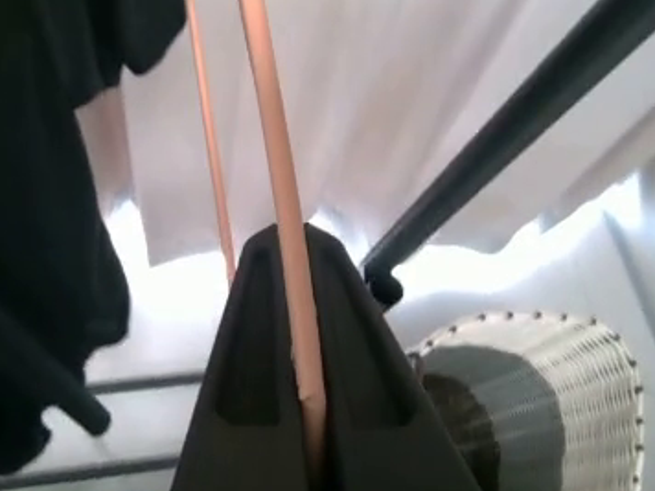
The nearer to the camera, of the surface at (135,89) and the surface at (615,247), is the surface at (135,89).
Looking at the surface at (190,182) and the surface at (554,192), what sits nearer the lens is the surface at (190,182).
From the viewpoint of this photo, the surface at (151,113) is 735mm away.
